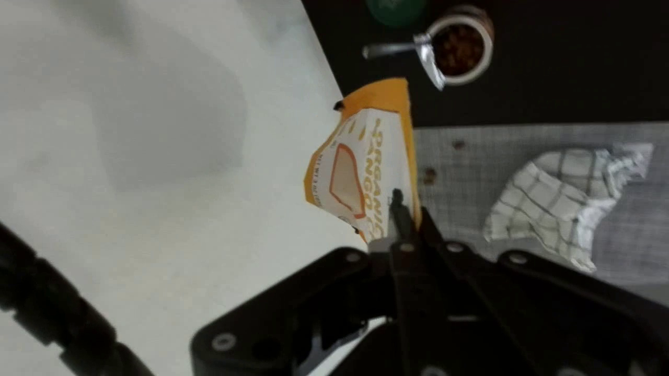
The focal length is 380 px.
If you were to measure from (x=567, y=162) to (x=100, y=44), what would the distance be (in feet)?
1.846

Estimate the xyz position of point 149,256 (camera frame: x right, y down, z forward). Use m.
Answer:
(-0.159, 0.056, 0.326)

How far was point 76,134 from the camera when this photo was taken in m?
0.286

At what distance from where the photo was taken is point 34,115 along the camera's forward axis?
26.6 centimetres

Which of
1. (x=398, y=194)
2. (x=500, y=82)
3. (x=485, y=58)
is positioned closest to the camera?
(x=398, y=194)

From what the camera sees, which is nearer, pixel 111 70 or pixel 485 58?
pixel 111 70

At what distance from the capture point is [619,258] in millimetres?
636

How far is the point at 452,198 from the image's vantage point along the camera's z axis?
2.235 ft

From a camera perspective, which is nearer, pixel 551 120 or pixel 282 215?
pixel 282 215

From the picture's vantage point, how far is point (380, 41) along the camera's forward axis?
562mm

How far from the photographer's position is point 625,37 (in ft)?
1.501

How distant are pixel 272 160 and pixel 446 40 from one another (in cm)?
26.7

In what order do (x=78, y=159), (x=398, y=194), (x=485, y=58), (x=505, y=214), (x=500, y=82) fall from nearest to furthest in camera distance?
1. (x=398, y=194)
2. (x=78, y=159)
3. (x=485, y=58)
4. (x=500, y=82)
5. (x=505, y=214)

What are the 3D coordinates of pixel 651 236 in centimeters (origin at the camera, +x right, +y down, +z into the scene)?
(48.8, 7.3, 59.5)

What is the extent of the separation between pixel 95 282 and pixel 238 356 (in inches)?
10.42

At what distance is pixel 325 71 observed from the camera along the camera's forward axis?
23.65 inches

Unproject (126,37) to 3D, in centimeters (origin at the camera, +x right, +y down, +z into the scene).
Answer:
(-17.9, -13.0, 32.6)

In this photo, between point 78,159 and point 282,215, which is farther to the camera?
point 282,215

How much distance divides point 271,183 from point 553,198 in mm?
388

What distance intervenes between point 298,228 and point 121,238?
0.232 m

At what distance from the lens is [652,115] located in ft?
1.630

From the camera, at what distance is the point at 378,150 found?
0.176 metres
